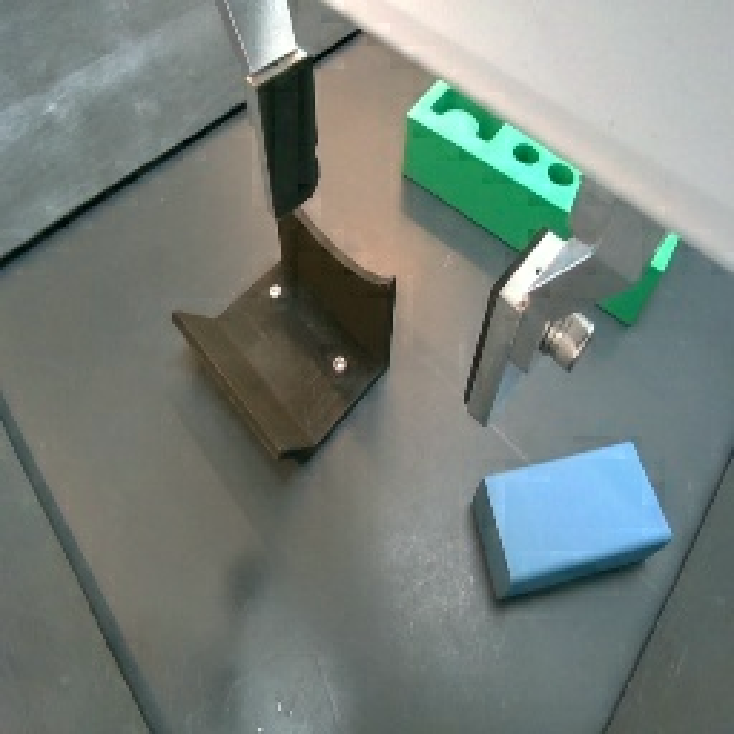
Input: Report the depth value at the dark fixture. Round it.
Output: 34 cm
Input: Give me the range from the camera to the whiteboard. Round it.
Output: No whiteboard in this image
